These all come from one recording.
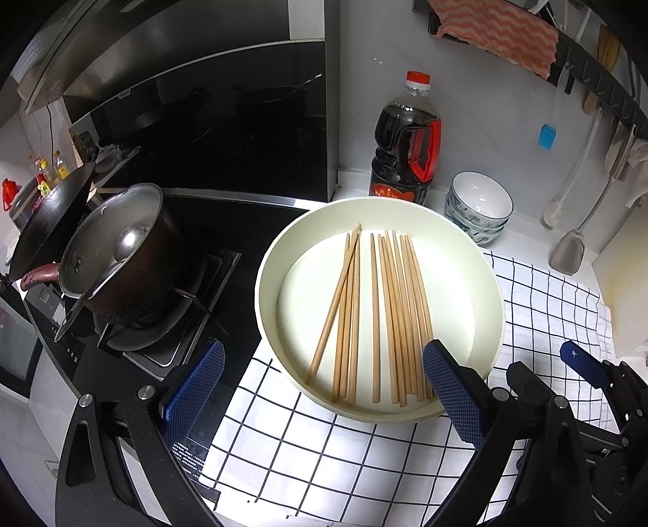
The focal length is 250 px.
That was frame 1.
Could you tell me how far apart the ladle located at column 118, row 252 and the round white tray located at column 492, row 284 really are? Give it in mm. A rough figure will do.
542 mm

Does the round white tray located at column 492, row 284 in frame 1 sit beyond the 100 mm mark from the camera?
yes

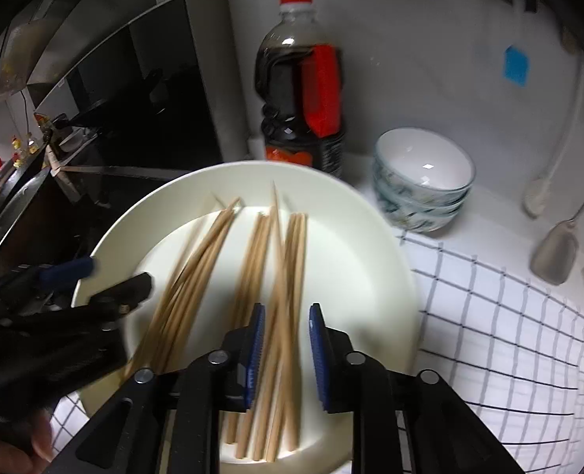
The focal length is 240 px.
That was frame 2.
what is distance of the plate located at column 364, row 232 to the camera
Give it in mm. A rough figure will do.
206 mm

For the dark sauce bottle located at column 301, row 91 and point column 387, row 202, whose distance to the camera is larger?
point column 387, row 202

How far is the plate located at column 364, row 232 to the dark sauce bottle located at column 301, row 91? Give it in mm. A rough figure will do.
150 mm

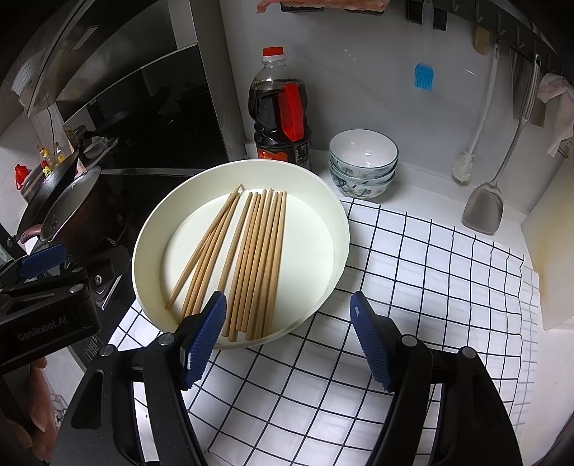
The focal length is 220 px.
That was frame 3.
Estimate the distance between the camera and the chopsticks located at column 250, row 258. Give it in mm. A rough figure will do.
296 mm

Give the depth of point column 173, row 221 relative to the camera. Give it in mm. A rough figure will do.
334 mm

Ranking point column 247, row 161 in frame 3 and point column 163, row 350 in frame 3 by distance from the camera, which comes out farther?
point column 247, row 161 in frame 3

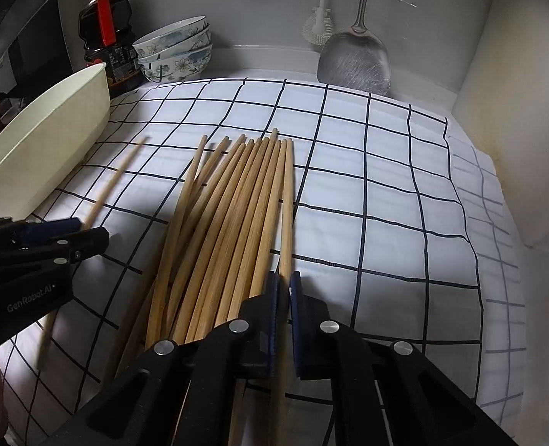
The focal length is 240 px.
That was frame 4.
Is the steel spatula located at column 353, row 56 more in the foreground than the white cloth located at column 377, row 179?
no

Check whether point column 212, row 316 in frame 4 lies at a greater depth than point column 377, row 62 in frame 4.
no

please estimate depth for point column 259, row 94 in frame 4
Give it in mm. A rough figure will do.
229 mm

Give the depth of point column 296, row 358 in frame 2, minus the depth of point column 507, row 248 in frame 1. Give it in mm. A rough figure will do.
-221 mm

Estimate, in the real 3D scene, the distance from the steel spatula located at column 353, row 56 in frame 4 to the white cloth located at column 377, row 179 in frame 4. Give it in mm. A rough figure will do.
167 mm

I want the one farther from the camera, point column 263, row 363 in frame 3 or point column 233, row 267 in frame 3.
point column 233, row 267 in frame 3

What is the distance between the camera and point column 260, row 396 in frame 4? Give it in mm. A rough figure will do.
92 mm

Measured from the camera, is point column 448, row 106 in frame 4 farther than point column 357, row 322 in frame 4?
yes

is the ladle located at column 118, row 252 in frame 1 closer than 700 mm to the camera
yes

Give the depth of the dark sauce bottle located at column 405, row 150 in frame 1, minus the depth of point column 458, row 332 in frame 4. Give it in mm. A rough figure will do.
200 mm

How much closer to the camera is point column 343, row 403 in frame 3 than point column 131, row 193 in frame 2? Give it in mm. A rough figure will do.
178 mm

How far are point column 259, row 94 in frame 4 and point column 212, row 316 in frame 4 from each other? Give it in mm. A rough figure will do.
221 mm

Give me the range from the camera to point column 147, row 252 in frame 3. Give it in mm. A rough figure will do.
281 mm

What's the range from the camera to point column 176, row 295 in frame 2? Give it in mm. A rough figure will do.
207 mm

